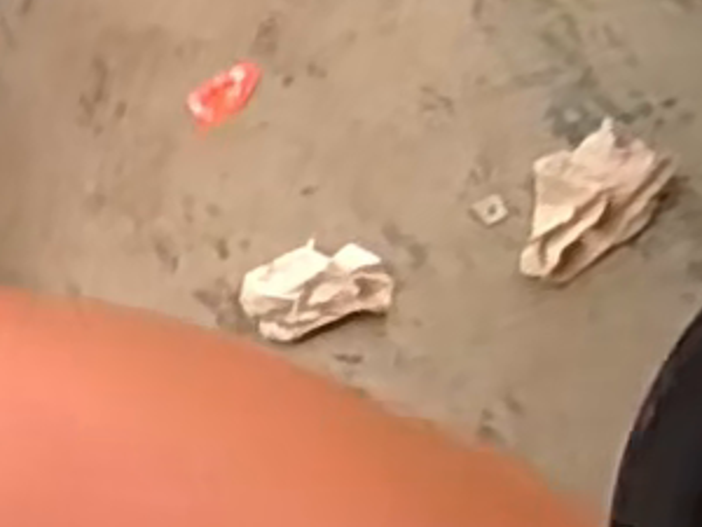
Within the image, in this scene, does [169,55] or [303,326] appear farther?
[169,55]

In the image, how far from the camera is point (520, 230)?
89.5cm

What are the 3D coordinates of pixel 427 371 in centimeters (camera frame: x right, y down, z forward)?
(4.3, 6.2, 85.6)

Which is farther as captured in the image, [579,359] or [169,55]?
[169,55]

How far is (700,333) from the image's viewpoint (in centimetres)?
66.7

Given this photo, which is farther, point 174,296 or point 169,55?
point 169,55

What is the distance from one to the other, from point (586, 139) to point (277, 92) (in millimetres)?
192

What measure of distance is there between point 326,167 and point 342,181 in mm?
14

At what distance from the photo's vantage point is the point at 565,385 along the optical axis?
2.816 feet

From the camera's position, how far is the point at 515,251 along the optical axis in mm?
888

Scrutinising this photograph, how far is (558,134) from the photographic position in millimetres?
936

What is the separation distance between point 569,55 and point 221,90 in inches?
8.84

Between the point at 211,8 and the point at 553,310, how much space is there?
301 millimetres

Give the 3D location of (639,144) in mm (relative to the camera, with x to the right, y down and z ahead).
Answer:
(168, -69, 911)

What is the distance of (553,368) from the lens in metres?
0.87

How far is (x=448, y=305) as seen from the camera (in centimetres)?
87.5

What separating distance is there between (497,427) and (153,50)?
1.093 feet

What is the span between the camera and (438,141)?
937 millimetres

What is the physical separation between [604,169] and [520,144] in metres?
0.06

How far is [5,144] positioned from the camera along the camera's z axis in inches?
35.71

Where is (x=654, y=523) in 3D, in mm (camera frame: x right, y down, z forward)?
(138, 119, 693)
